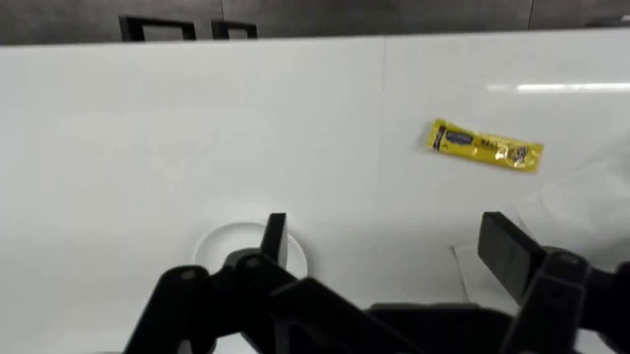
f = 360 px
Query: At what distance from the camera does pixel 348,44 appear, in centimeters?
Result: 31.5
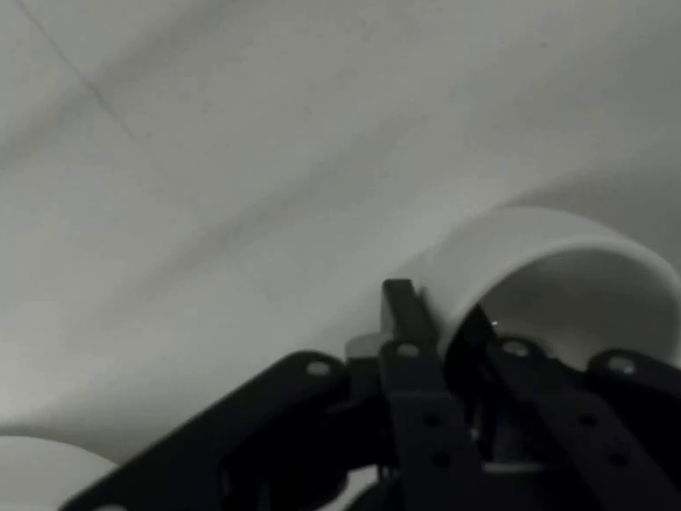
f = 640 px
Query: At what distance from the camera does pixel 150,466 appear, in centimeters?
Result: 9.4
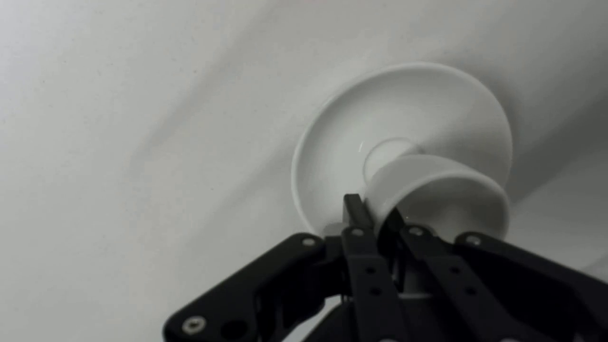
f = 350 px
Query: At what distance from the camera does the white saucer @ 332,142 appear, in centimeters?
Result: 19.1
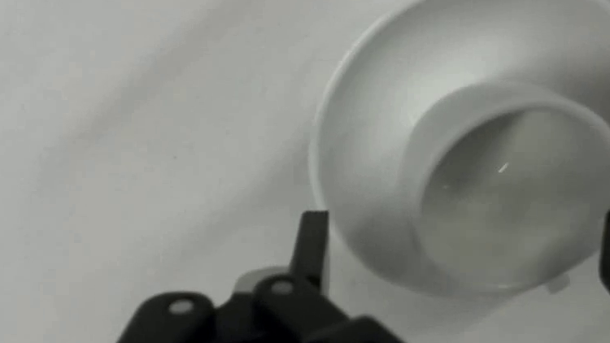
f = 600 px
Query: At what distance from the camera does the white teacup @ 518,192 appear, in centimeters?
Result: 21.3
